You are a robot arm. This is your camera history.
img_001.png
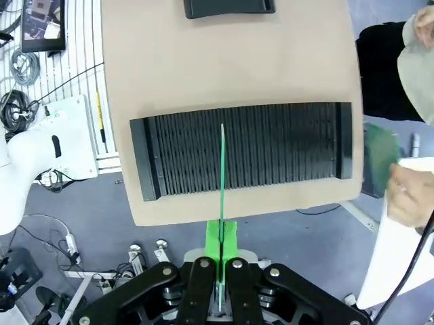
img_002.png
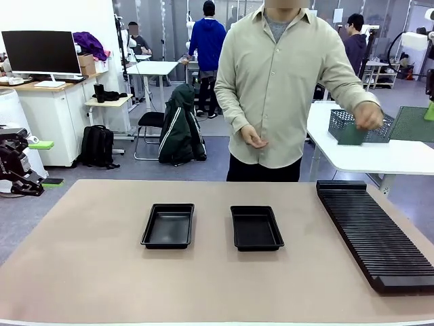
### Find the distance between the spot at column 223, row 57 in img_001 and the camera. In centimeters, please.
around 48.5 centimeters

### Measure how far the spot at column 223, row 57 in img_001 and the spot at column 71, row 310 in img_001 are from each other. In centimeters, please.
around 175.5 centimeters

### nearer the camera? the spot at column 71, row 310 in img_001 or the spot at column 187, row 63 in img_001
the spot at column 187, row 63 in img_001

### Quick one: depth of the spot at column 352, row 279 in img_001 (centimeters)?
around 178.6 centimeters

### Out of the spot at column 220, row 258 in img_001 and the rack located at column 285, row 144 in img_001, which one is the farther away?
the rack located at column 285, row 144 in img_001

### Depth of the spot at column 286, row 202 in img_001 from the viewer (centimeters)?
around 57.4 centimeters

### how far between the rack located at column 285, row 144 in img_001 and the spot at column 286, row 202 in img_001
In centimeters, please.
around 14.7 centimeters

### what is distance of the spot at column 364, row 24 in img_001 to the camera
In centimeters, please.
around 127.7 centimeters

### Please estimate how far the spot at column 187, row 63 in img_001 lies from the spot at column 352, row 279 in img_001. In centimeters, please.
around 219.4 centimeters

